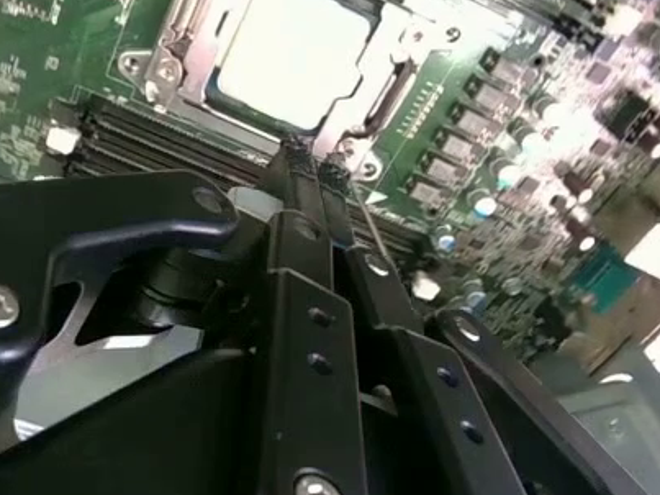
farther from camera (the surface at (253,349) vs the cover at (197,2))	cover at (197,2)
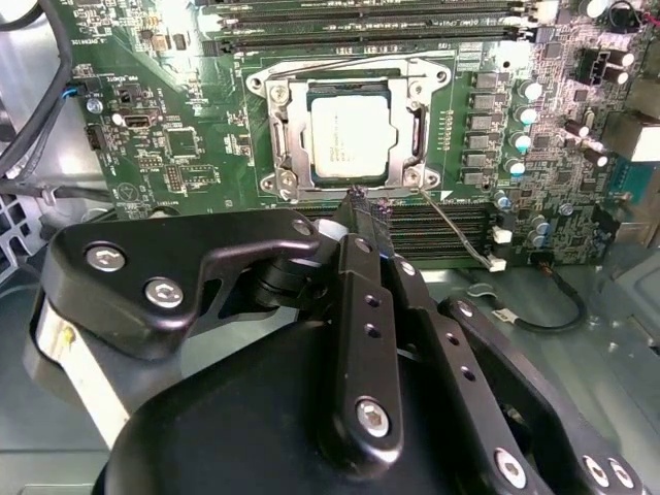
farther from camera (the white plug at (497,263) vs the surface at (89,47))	white plug at (497,263)
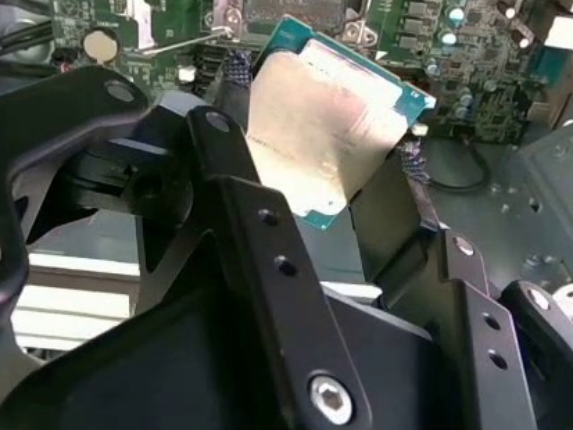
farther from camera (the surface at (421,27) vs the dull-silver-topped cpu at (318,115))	surface at (421,27)
